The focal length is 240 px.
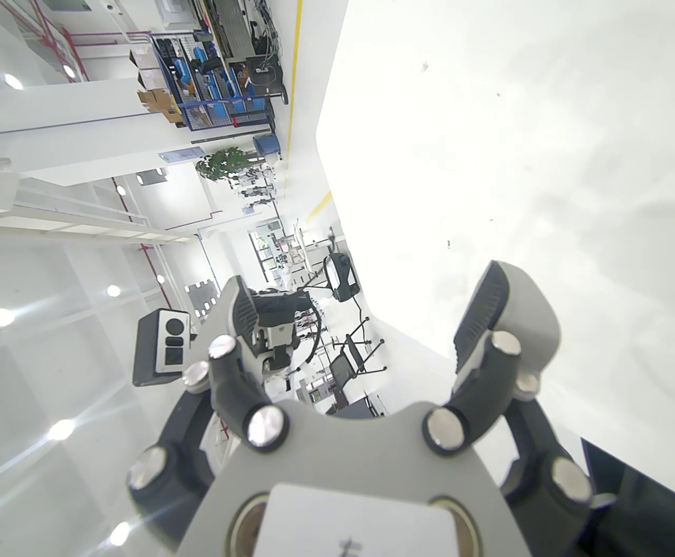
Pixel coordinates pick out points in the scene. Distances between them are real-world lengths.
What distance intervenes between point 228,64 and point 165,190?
446.5cm

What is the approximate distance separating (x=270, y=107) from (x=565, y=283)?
5.350m

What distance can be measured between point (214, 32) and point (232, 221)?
4.384 m

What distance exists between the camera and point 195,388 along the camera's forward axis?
77 millimetres

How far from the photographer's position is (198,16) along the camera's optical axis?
9.493 ft

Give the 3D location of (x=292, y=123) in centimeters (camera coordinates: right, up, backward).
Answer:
(-99.6, 211.3, -359.9)

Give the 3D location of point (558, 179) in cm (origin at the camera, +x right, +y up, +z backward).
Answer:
(15.0, 6.1, -17.7)

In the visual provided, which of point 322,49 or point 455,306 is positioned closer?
point 455,306

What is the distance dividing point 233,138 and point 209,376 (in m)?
5.603

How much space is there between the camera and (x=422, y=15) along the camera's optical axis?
0.238 m

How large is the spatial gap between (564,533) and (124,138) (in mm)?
5796

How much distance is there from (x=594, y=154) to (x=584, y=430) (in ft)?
0.806

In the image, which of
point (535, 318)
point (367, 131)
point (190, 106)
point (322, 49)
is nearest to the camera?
point (535, 318)

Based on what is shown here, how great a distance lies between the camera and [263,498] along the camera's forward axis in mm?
50

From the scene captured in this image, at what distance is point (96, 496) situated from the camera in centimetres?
364.4

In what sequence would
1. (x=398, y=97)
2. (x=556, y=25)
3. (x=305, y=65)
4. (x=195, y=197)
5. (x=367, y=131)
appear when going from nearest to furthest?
(x=556, y=25) < (x=398, y=97) < (x=367, y=131) < (x=305, y=65) < (x=195, y=197)

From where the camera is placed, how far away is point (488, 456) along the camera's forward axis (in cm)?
166.7

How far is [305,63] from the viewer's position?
2374 millimetres

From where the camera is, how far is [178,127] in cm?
410.9

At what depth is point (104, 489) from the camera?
3766 mm

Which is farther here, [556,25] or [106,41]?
[106,41]

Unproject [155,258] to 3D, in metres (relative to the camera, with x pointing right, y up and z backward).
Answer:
(-5.511, 0.057, -6.398)

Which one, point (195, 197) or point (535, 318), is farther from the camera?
point (195, 197)
